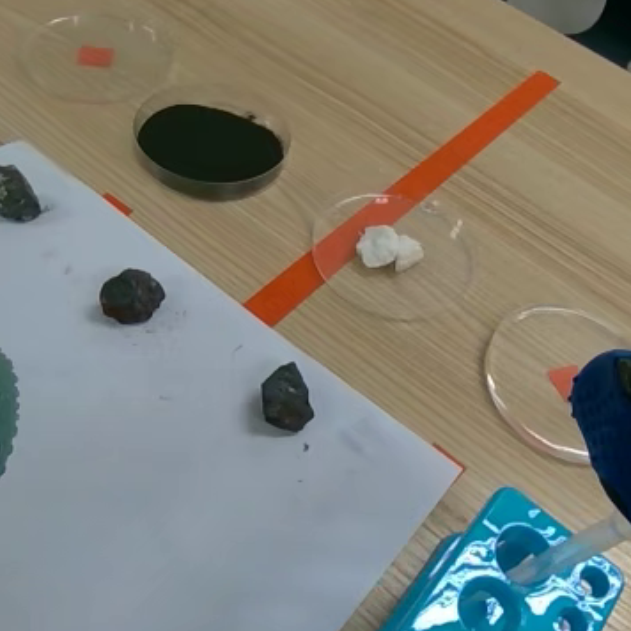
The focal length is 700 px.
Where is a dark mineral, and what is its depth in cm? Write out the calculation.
Location: (286, 405)
Endpoints: (277, 370), (293, 431)
Apparent span = √((293 − 277)² + (431 − 370)²) = 63 px
Actual span ≈ 2.8 cm
Distance = focal length × actual span / apparent span = 700 × 2.8 / 63 = 31.1 cm
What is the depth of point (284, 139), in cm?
42.0
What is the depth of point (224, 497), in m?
0.29
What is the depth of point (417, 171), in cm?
42.9
